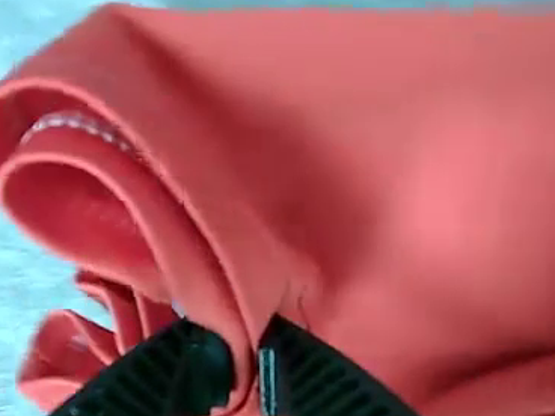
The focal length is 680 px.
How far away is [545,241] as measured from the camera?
0.17 m

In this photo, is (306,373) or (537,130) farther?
(537,130)

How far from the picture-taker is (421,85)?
6.30 inches

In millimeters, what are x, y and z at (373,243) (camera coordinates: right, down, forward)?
(24, 9, 174)

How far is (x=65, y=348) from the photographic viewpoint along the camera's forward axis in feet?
0.63

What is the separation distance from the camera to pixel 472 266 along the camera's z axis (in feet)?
0.57

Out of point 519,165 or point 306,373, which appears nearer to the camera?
point 306,373

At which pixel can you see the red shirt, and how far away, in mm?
[432, 210], 170 mm

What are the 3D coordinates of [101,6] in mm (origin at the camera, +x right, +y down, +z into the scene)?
(-40, -46, 158)

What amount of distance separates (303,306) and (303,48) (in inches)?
2.47

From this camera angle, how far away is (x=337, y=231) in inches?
6.82

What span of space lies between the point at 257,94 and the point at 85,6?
4.4cm

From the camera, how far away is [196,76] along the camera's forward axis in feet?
0.52

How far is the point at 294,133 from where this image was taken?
16.5 cm

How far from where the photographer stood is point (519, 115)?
161mm

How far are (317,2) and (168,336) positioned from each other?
0.08m

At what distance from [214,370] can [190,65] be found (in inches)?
2.84

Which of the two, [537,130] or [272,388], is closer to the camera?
[272,388]
